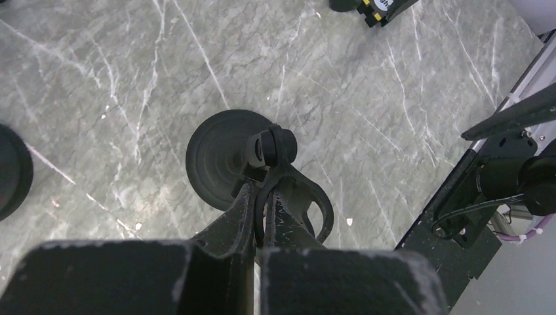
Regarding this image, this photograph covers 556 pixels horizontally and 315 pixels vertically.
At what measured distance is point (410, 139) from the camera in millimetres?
380

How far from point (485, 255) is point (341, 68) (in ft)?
1.081

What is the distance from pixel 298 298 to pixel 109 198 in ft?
1.049

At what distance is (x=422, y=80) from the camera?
390mm

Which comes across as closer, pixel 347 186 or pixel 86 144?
pixel 86 144

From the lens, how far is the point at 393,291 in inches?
1.19

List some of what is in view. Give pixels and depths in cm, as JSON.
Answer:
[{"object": "grey marbled table", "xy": [99, 79], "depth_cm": 29.8}, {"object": "clip", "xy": [286, 176], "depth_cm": 14.2}]

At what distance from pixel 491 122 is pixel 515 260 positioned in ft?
1.233

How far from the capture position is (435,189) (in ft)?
1.265

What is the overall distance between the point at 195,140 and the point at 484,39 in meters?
0.445

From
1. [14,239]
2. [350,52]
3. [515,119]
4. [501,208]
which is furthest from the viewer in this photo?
[501,208]

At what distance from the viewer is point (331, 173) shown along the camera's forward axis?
0.352 m

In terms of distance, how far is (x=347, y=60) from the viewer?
0.365m

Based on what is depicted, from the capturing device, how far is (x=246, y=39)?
33.6cm

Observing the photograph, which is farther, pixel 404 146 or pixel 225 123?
pixel 404 146

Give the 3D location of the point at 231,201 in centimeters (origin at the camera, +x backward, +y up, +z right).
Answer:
(-31.1, -4.7, -5.0)

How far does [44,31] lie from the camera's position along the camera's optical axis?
288 mm

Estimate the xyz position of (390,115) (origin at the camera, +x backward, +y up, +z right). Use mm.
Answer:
(-375, 59, 150)
